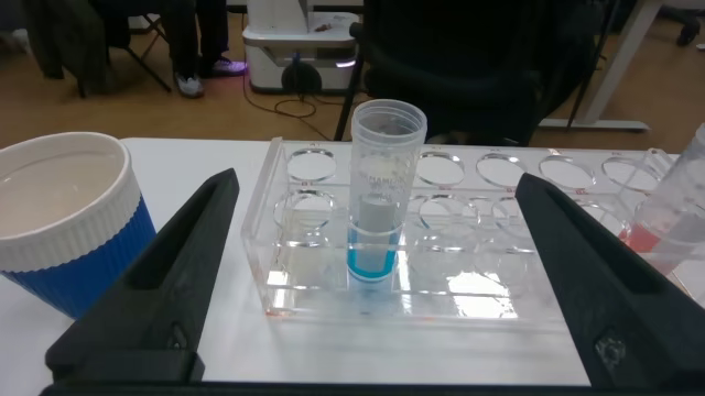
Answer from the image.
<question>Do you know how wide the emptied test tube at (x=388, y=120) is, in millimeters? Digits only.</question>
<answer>26</answer>
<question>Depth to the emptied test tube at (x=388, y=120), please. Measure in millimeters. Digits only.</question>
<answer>151</answer>
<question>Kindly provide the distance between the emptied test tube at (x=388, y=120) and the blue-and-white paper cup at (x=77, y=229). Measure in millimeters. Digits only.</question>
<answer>139</answer>
